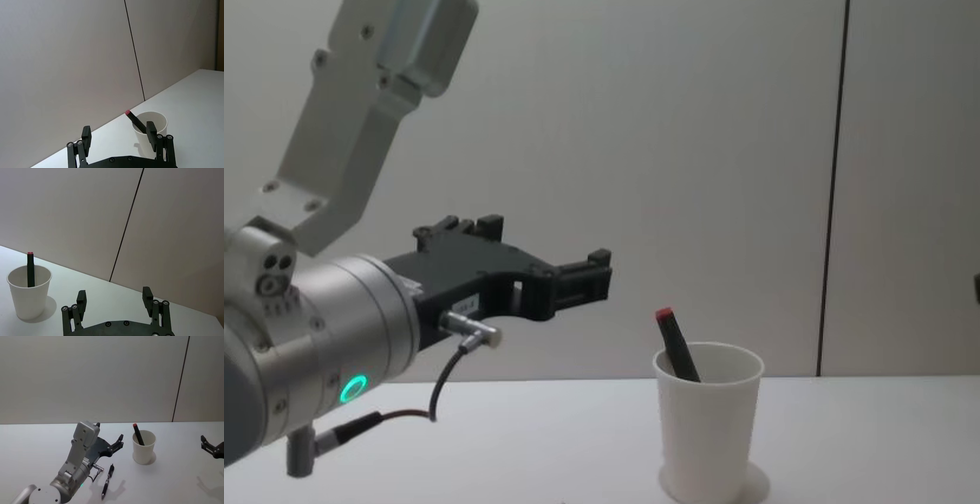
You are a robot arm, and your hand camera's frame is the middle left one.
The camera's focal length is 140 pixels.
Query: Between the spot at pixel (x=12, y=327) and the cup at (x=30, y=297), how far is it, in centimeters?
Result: 9
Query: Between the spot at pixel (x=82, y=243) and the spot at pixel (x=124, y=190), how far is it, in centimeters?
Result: 23
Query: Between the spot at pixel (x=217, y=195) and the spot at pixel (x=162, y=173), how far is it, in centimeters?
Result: 15
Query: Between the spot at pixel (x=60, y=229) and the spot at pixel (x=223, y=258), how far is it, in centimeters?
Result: 52
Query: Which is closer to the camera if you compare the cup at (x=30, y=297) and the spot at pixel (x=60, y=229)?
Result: cup at (x=30, y=297)
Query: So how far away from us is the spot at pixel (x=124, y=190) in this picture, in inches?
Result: 15
